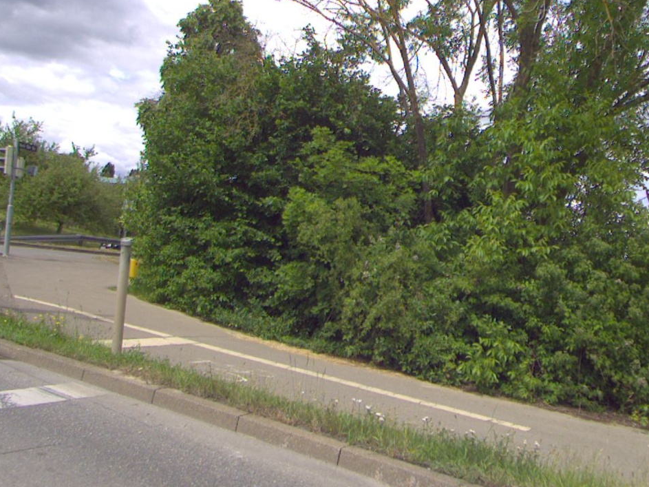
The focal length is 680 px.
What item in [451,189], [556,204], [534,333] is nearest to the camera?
[534,333]

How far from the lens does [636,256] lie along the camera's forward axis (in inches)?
384

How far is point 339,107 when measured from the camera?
13.7 meters

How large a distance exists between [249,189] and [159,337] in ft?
14.8

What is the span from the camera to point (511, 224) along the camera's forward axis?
10356 mm

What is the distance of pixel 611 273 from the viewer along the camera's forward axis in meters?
10.3

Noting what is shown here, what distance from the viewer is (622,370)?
9.63m

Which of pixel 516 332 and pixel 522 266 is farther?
pixel 522 266

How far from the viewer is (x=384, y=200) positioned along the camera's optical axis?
38.3 feet

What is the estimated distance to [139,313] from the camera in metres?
12.7

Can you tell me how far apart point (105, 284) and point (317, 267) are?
7713 millimetres

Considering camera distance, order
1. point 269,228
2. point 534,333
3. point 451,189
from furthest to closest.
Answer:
point 269,228
point 451,189
point 534,333

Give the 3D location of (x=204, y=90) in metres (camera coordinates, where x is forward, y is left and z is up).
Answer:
(14.53, 2.47, 3.08)

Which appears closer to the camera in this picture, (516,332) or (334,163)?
(516,332)

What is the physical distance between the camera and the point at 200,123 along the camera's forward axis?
48.3 feet

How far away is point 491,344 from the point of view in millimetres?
9774

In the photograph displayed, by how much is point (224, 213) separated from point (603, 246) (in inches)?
310

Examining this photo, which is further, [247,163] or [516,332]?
[247,163]

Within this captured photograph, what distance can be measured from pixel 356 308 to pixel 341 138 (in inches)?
184

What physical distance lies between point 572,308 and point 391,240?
308cm

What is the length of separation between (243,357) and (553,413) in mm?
4453

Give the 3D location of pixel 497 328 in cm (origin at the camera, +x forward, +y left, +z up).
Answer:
(993, -259, -121)

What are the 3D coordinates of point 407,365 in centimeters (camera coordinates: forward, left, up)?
(1056, -132, -184)
